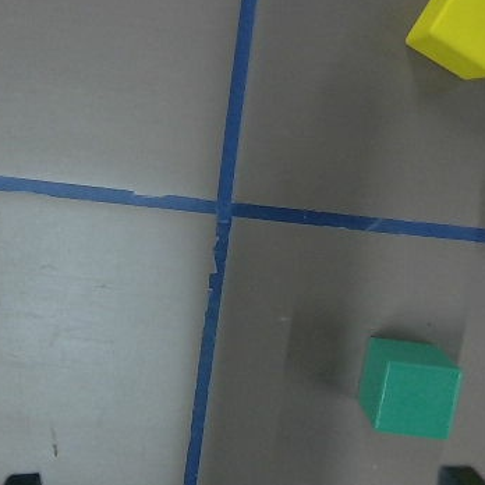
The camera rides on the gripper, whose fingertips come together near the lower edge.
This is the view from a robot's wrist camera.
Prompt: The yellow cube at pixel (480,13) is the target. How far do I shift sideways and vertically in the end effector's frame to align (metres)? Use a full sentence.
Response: Aligning the claw with the yellow cube at pixel (480,13) in the end effector's frame takes 0.15 metres right and 0.17 metres up.

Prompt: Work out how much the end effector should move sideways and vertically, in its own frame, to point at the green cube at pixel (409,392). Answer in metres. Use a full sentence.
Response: In gripper coordinates, pointing the fingers straight at the green cube at pixel (409,392) calls for a shift of 0.13 metres right and 0.06 metres down.

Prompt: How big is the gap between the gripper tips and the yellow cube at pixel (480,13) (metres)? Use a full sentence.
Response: The distance separating the yellow cube at pixel (480,13) from the fingertips is 0.32 metres.

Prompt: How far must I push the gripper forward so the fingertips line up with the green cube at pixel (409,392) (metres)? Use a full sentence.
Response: The gripper's remaining advance to be level with the green cube at pixel (409,392) is 0.25 metres.

